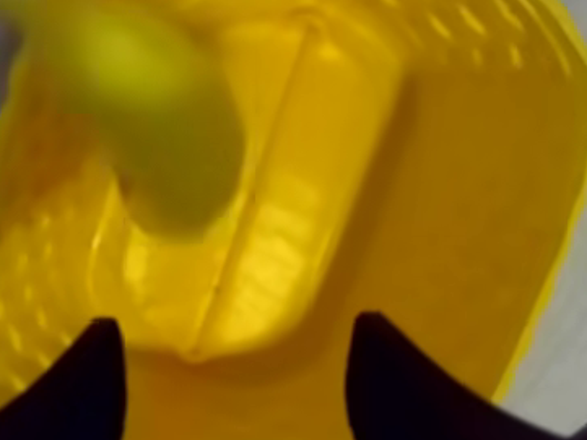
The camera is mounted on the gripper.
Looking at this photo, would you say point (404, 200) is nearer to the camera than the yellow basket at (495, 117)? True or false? False.
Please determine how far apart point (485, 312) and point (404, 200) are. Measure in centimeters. 7.4
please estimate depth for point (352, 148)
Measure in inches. 11.7
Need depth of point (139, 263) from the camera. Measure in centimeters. 28.8
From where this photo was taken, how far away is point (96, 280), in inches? 11.0
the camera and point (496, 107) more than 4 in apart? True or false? True.
